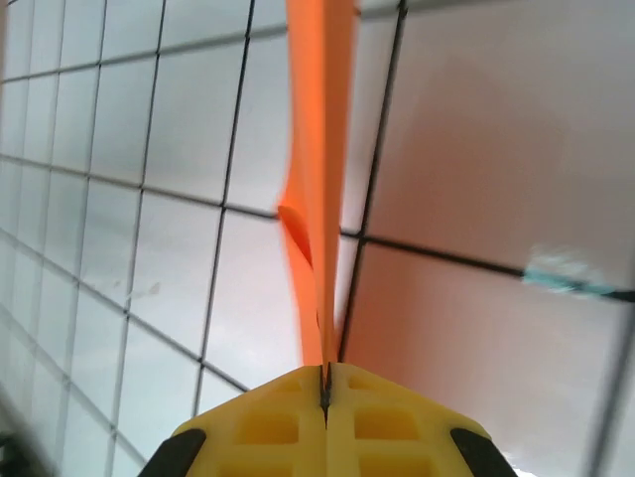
> How far does point (428, 62) sit from the table @ (476, 180), in cm? A rough figure will do. Reply in plain English.
Between the table @ (476, 180) and point (428, 62), the distance is 5 centimeters.
> From where the camera is, is point (234, 234) the more distant one compared to point (388, 355)?
Yes.
> Between point (567, 151) and point (568, 277), how far is it, in cm? A rough figure will do. Reply in plain English.
The distance of point (568, 277) from point (567, 151) is about 4 centimeters.
> Which is nearer in depth, point (428, 62) or point (105, 111)? Reply in plain English.
In the depth comparison of point (428, 62) and point (105, 111), the closer one is point (428, 62).
> Tell me the distance between the camera and point (567, 151). Answer in cm. A rough figure will do. Reply in plain English.
The camera sees point (567, 151) at a depth of 13 centimeters.
